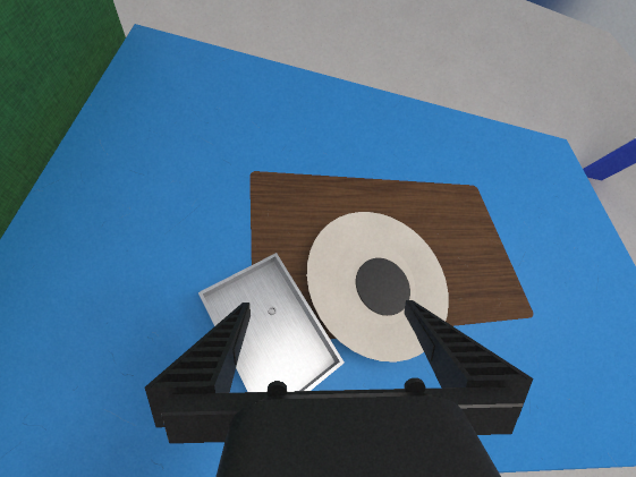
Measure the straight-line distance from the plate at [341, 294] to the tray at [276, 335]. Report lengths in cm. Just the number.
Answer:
10.7
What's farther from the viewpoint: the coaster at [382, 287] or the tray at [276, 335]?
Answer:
coaster
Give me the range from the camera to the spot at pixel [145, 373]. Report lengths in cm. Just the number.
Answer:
29.1
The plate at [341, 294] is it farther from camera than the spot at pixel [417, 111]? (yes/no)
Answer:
no
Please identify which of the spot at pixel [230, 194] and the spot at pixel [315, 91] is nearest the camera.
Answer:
spot at pixel [230, 194]
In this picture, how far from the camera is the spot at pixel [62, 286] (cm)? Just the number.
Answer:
30.4
